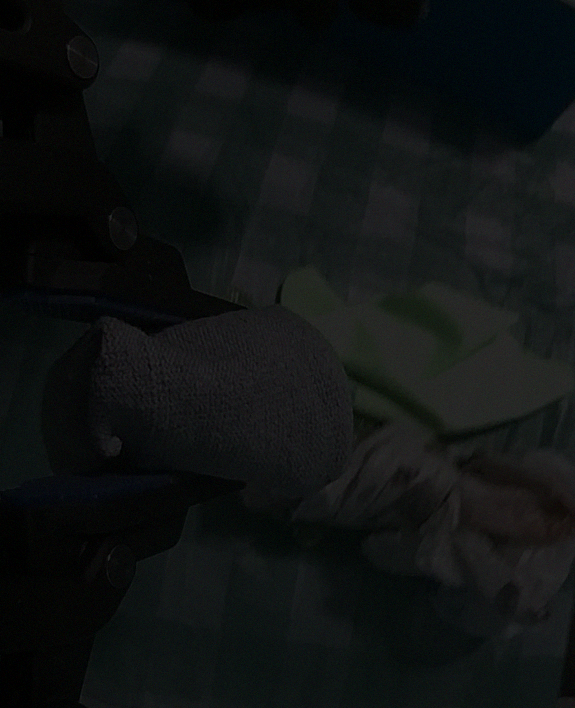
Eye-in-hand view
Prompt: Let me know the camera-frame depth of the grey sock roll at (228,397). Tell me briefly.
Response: 9.7 centimetres or so.

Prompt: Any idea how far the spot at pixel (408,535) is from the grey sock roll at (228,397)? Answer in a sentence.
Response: They're about 14.4 centimetres apart.

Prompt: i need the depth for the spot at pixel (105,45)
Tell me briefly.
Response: Depth: 32.5 centimetres.

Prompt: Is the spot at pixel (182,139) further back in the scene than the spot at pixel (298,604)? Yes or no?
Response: Yes.

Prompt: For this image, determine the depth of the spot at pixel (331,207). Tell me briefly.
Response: Estimated at 30.9 centimetres.

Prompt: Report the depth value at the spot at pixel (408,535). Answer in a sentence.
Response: The camera is 21.3 centimetres from the spot at pixel (408,535).

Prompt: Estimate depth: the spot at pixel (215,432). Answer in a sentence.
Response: I'd say 9.7 centimetres.

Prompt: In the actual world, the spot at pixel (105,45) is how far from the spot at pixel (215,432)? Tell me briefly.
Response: ~33.5 centimetres

